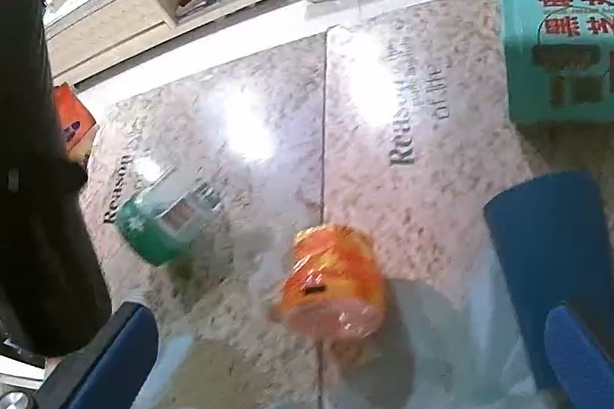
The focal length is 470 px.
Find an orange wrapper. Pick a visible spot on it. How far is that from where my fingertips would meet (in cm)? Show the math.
Where the fingertips would meet: pixel (357, 299), depth: about 12.9 cm
Orange wrapper: pixel (334, 290), depth: about 25.6 cm
Ahead = object depth - fingertip depth = 25.6 - 12.9 = 12.7 cm
Right of the fingertips: about -1.2 cm
Down from the fingertips: about 3.0 cm
Distance = sqrt(ahead^2 + right^2 + down^2) = sqrt(12.7^2 + (-1.2)^2 + 3.0^2) = 13.1 cm
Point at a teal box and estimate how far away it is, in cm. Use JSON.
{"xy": [574, 51], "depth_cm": 24.9}
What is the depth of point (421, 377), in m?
0.27
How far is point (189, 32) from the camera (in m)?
1.91
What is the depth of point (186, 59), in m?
1.82
